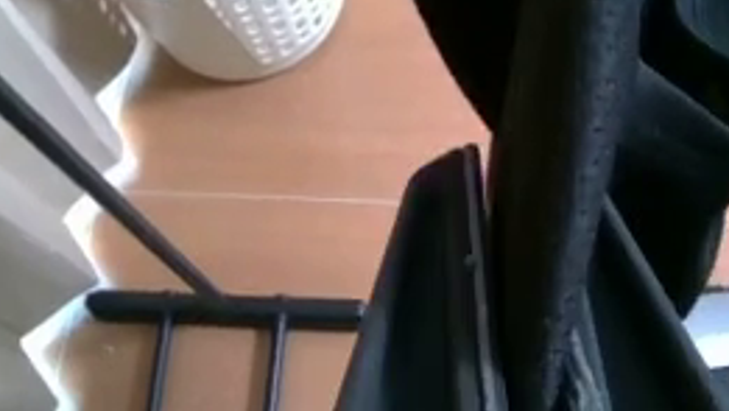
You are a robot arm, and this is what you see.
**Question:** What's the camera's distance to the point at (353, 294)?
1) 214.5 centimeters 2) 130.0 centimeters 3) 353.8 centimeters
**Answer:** 2)

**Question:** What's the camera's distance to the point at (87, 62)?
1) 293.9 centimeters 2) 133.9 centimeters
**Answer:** 2)

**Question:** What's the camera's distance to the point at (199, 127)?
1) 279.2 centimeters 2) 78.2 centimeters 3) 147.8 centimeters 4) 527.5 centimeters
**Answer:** 3)

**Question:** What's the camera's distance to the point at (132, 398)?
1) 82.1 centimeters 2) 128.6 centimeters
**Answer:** 2)

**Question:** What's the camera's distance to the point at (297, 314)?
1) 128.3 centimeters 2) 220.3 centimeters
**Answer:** 1)

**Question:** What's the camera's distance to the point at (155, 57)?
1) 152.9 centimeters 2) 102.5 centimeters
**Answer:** 1)

